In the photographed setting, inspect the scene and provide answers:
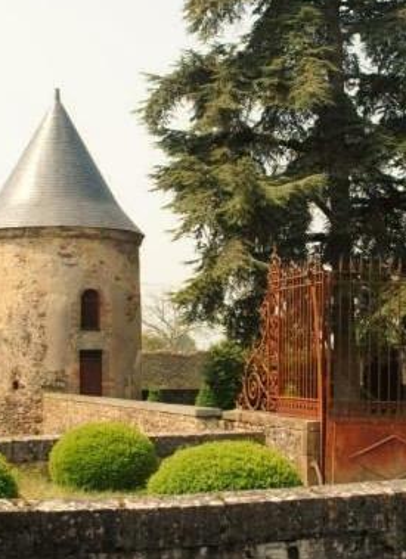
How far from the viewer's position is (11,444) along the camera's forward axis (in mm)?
12217

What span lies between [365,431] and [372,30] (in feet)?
31.8

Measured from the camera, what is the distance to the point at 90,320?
2433 centimetres

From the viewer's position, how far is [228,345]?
62.6ft

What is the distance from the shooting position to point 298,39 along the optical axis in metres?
18.2

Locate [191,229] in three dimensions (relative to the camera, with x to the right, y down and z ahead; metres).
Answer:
(-0.20, -0.87, 17.73)

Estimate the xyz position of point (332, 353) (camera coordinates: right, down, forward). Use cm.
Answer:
(158, 90, 1237)

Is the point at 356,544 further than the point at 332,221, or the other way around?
the point at 332,221

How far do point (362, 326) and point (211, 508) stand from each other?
9624 millimetres

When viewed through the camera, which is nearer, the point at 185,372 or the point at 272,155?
the point at 272,155

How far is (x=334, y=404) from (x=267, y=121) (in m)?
7.53

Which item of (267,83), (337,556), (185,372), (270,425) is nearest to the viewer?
(337,556)

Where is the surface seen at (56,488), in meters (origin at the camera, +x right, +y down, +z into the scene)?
(-1.51, 2.17, 10.60)

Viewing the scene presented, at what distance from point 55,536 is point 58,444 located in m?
5.21

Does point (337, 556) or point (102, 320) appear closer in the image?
point (337, 556)

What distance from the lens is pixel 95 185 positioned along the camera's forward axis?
25.7m

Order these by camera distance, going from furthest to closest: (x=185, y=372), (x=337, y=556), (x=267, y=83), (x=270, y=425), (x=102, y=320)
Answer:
(x=185, y=372) → (x=102, y=320) → (x=267, y=83) → (x=270, y=425) → (x=337, y=556)

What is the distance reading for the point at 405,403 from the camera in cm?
1219

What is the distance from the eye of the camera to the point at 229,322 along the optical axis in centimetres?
1796

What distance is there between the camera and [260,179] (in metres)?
17.5

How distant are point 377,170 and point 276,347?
232 inches

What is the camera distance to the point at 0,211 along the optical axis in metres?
25.0

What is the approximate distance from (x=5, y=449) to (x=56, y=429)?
1023 centimetres
